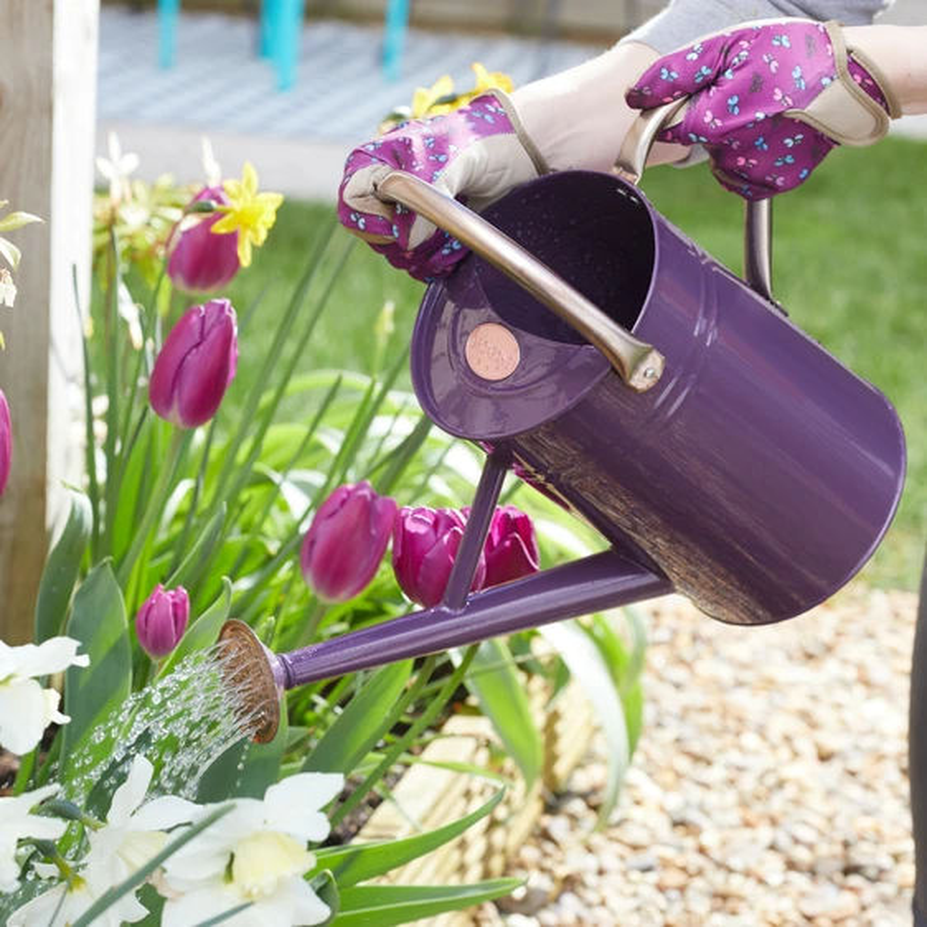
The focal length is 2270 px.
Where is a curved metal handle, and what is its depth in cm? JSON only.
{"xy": [528, 277], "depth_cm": 118.1}
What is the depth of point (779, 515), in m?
1.319
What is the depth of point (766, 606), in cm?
136.2
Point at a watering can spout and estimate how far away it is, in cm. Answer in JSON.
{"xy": [436, 627], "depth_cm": 133.0}
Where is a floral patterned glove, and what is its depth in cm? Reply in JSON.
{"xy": [769, 103], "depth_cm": 133.7}
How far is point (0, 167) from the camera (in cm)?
178.5
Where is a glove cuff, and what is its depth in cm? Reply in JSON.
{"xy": [851, 99], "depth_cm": 134.7}
